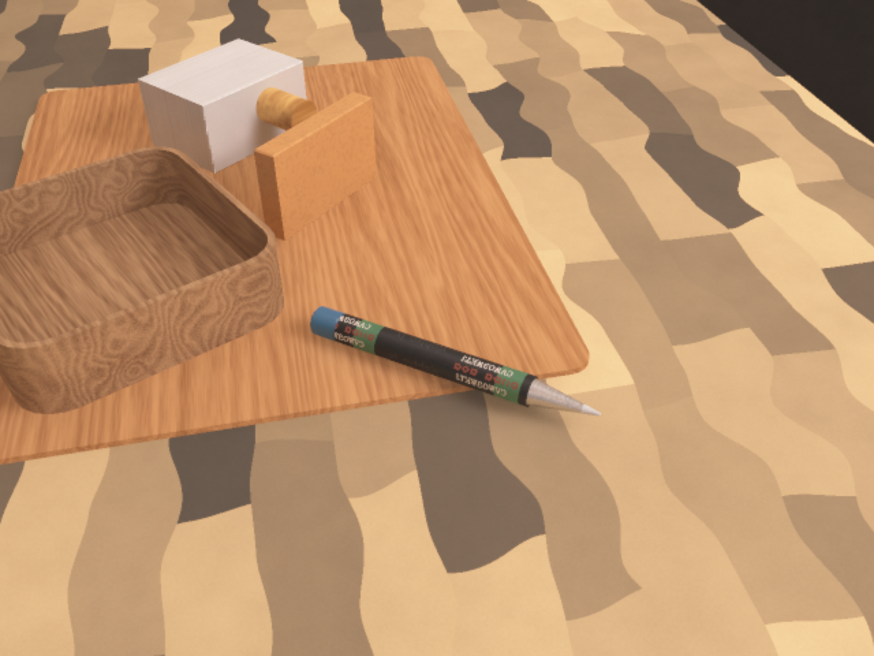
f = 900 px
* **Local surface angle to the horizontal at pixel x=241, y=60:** 0 degrees
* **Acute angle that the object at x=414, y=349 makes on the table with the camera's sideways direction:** 27 degrees
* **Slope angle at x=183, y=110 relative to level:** 90 degrees
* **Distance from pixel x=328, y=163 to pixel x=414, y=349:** 14 centimetres
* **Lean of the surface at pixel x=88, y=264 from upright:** 90 degrees
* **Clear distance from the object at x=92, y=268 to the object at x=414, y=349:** 2 centimetres
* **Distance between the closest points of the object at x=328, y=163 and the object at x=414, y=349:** 7 centimetres
